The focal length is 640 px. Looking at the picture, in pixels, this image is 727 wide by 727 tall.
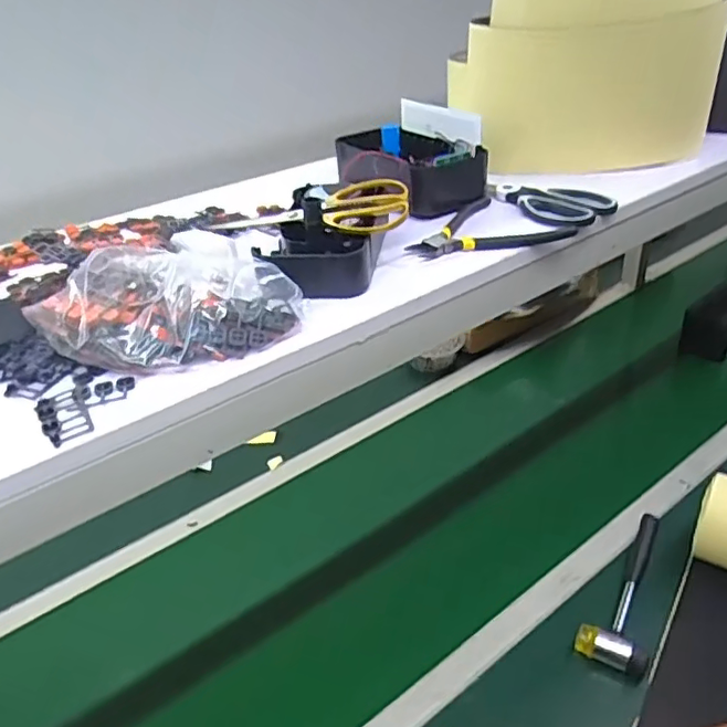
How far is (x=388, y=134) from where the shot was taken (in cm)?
66.8

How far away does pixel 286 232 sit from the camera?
54.5 centimetres

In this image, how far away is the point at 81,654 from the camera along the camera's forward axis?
971 mm

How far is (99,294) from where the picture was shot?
0.475m

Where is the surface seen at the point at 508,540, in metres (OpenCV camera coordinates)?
(0.227, 0.276, 1.000)

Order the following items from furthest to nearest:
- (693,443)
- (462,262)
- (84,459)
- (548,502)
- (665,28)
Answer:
1. (693,443)
2. (548,502)
3. (665,28)
4. (462,262)
5. (84,459)

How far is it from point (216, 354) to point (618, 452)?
885mm

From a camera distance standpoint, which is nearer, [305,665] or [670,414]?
[305,665]

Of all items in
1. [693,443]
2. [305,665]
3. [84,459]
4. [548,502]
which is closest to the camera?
[84,459]

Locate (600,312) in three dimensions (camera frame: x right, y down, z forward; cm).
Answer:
(54.1, -11.8, 145.2)

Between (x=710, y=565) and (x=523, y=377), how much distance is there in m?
0.609

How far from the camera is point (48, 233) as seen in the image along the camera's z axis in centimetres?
64.7

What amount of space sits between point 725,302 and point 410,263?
0.947 metres

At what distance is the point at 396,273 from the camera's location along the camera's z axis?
0.553 m

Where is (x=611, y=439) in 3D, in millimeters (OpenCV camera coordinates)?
(439, 134, 1130)

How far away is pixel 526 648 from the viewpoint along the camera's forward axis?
2.546ft

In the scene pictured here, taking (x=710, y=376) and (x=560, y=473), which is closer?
(x=560, y=473)

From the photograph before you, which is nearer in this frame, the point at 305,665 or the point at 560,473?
the point at 305,665

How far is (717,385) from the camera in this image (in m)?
1.221

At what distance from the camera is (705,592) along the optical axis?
0.818 metres

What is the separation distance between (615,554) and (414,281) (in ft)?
1.792

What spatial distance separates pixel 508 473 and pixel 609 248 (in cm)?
50.2

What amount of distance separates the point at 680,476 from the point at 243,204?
76.4cm
